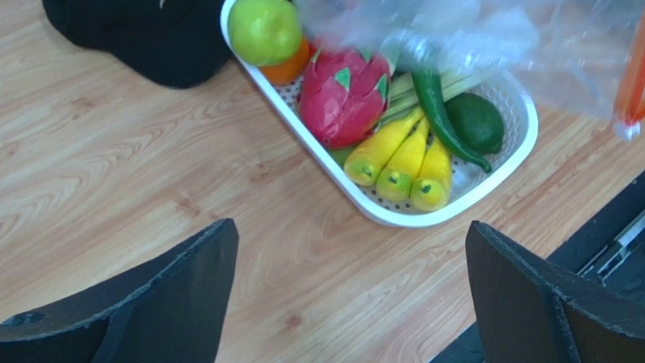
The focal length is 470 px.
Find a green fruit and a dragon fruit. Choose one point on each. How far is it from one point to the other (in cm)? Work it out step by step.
Green fruit: at (474, 115), depth ≈ 53.6 cm
Dragon fruit: at (345, 77), depth ≈ 46.6 cm
Offset across the image ≈ 14.8 cm
Depth offset = 53.6 - 46.6 = 7.0 cm
Straight-line distance = √(offset across the image² + depth offset²) = √(14.8² + 7.0²) = 16.4 cm
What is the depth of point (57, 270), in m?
0.468
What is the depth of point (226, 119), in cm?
56.2
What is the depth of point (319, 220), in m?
0.527
